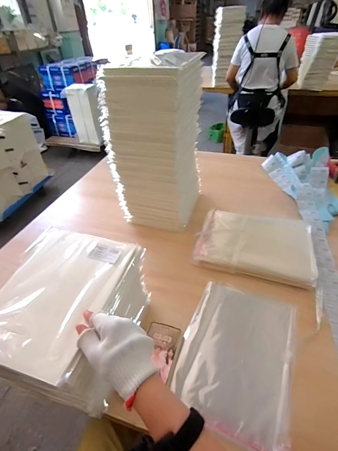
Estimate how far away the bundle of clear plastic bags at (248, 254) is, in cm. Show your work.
Opposite edges: (194, 247), (318, 274)
Actual size ≈ 39.0 cm
Size in the image = √((318 − 194)² + (274 − 247)²) = 127 px
Focal length ≈ 260 px
Depth = focal length × actual size / size in the image = 260 × 39.0 / 127 = 79.8 cm
